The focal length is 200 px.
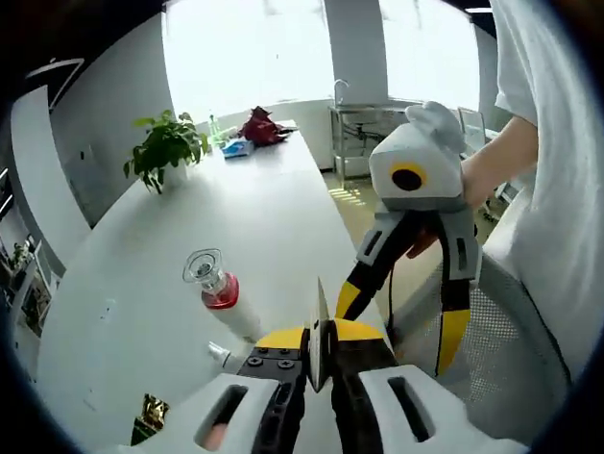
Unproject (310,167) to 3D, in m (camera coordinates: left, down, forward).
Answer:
(-0.030, -0.207, 0.693)

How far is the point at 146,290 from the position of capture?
0.337 metres

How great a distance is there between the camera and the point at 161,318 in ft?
0.938

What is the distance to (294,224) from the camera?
1.492 feet

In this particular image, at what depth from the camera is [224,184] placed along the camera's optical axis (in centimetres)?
68.8

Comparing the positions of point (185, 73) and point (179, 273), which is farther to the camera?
point (185, 73)

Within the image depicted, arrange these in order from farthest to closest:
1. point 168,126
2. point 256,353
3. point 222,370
point 168,126 > point 222,370 > point 256,353

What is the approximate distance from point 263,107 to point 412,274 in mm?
2040

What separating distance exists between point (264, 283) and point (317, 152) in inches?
83.34

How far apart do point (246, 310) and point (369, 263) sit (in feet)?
0.448

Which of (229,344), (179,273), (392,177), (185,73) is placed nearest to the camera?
(392,177)

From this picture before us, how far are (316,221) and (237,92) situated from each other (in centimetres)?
204.8

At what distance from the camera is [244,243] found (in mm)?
426

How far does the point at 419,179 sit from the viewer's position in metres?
0.127

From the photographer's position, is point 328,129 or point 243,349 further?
point 328,129

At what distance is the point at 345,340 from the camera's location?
80 mm

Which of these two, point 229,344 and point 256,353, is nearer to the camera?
point 256,353

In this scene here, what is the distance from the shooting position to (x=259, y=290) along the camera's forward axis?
0.329m

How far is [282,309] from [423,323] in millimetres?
210

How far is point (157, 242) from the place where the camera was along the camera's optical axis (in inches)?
18.38

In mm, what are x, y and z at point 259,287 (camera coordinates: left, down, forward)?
(73, 103, 334)

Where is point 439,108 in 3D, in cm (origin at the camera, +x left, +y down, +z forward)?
(-11.1, -9.7, 11.6)

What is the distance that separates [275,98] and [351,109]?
82.6 cm
